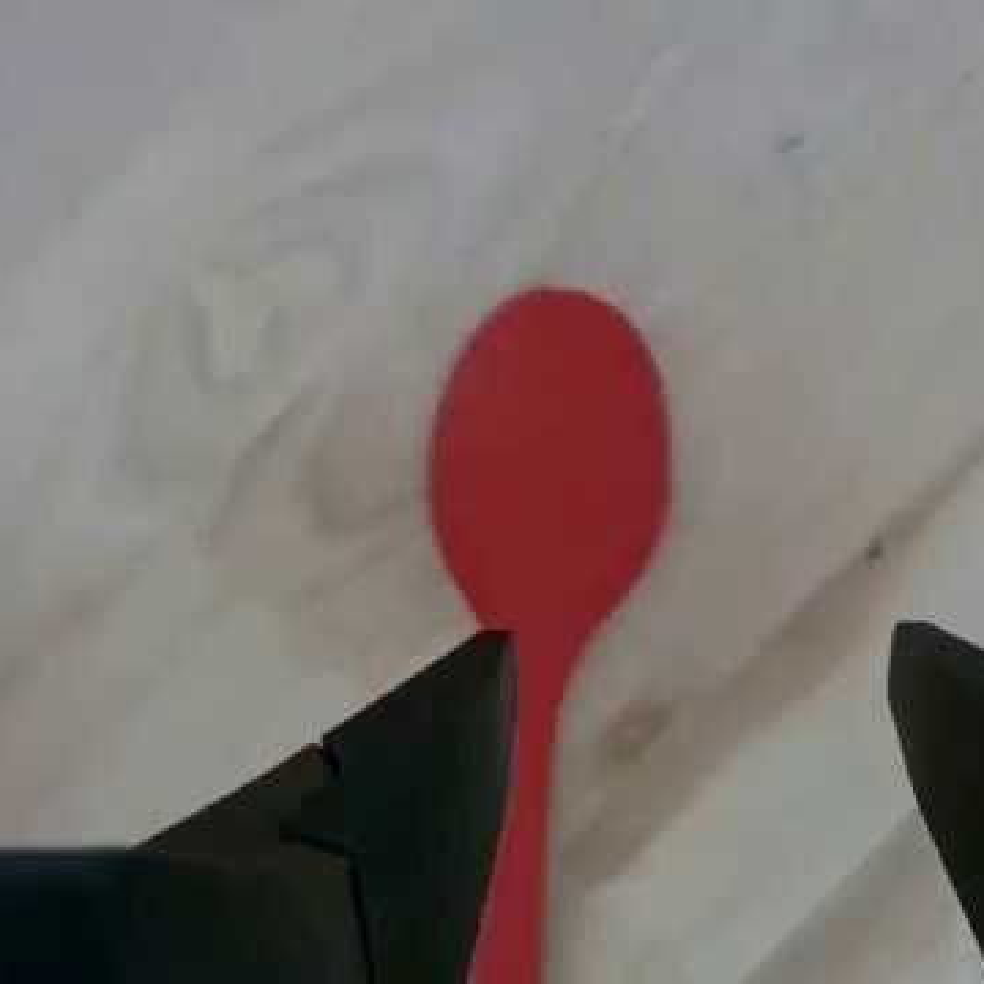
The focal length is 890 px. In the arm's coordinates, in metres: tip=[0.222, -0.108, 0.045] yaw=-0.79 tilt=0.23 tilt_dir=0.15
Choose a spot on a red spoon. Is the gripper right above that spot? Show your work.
Red spoon: pixel (548, 493)
Where the gripper would land: (633, 562)
Error right in the image ≈ -0.016 m
Error up in the image ≈ 0.013 m
Image right, in the arm's axes = (cos(yaw), sin(yaw)) = (cos(-0.79), sin(-0.79)) = (0.704, -0.710)
Image up, in the arm's axes = (-sin(yaw), cos(yaw)) = (0.710, 0.704)
Move = error right × image right + error up × image up = -0.016 × (0.704, -0.710) + 0.013 × (0.710, 0.704) = (-0.002, 0.021) m
New position = tip + move = (0.222, -0.108) + (-0.002, 0.021) = (0.220, -0.087) m
Distance to move = √((-0.002)² + 0.021²) = 0.021 m
Lined up (within 0.02 m)? 0.021 ≥ 0.02, so no
